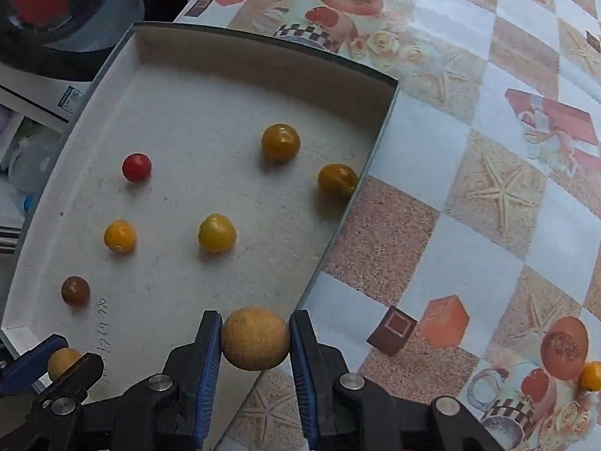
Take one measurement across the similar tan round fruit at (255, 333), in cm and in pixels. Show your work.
Physical span ≈ 2.4 cm
Opposite edges: (255, 306), (255, 371)
Span in pixels = 371 − 306 = 65 px
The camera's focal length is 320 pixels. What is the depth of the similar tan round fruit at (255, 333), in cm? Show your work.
Distance = focal length × physical span ÷ span in pixels = 320 × 2.4 ÷ 65 = 11.8 cm
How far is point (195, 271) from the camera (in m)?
0.197
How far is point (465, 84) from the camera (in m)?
0.165
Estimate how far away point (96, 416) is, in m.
0.068
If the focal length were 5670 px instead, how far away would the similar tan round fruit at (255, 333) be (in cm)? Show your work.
Distance = focal length × physical span ÷ span in pixels = 5670 × 2.4 ÷ 65 = 209.4 cm
